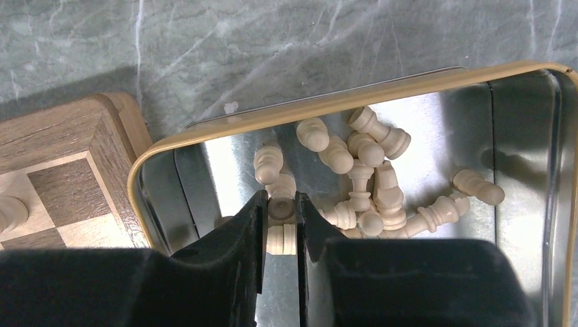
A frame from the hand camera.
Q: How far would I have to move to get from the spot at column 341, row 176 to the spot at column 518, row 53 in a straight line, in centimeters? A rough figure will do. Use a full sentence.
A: Between the spot at column 341, row 176 and the spot at column 518, row 53, the distance is 12 centimeters.
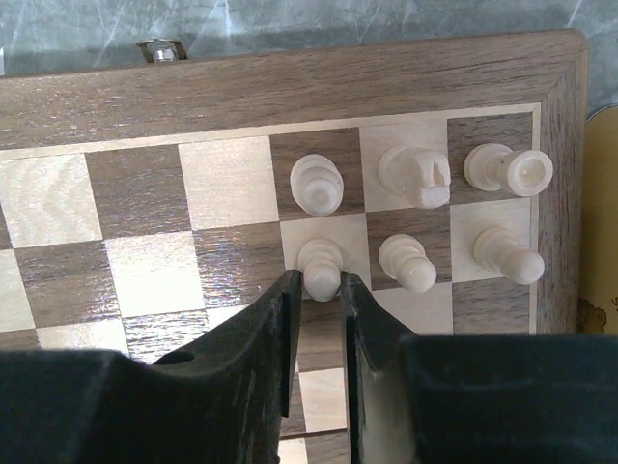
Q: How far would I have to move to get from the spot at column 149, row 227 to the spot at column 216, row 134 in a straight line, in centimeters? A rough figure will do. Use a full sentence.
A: Between the spot at column 149, row 227 and the spot at column 216, row 134, the distance is 4 centimeters.
